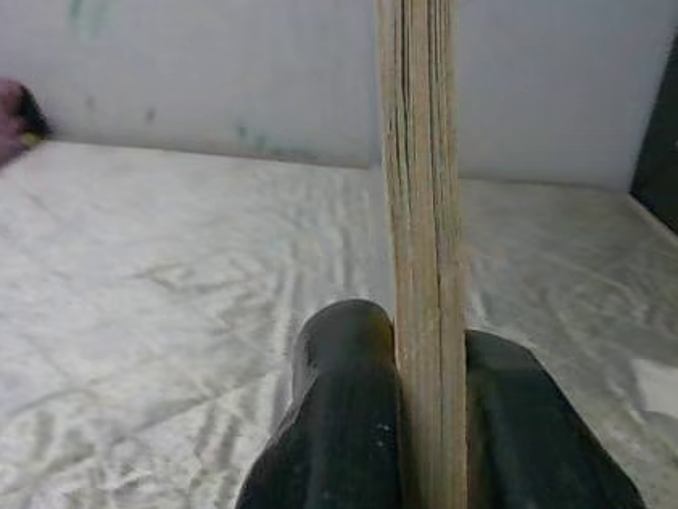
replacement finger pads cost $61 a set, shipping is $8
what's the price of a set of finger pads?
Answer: $61 a set
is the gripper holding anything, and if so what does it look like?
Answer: It's holding a tall, narrow tan item with thin layers running along its edge.
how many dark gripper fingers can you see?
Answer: There are two dark gripper fingers.
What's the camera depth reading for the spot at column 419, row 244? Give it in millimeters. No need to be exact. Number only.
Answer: 77
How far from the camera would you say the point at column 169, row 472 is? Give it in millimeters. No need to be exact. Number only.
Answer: 594
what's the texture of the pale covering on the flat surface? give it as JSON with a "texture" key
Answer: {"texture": "wrinkled"}
